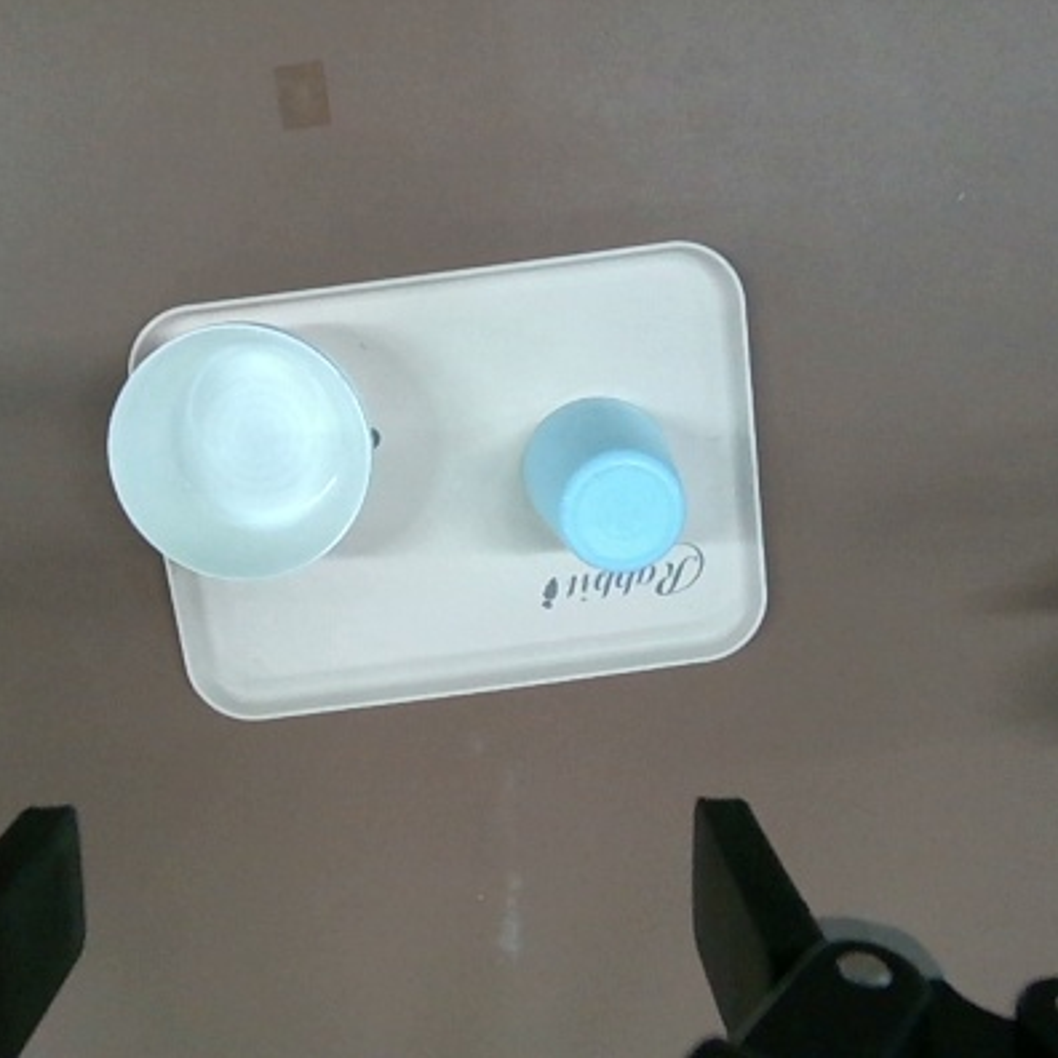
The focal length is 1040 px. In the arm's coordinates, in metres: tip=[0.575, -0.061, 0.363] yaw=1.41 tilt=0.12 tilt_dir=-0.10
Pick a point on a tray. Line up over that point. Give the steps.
Tray: pixel (452, 591)
Spot straight below the gripper: (431, 396)
Error right in the image ≈ 0.009 m
Error up in the image ≈ -0.105 m
Image right, in the arm's axes = (cos(yaw), sin(yaw)) = (cos(1.41), sin(1.41)) = (0.160, 0.987)
Image up, in the arm's axes = (-sin(yaw), cos(yaw)) = (-0.987, 0.160)
Move = error right × image right + error up × image up = 0.009 × (0.160, 0.987) + (-0.105) × (-0.987, 0.160) = (0.105, -0.008) m
New position = tip + move = (0.575, -0.061) + (0.105, -0.008) = (0.680, -0.069) m
Length of the move = √(0.105² + (-0.008)²) = 0.105 m
Lined up to begin with (within 0.02 m)? 0.105 ≥ 0.02, so no
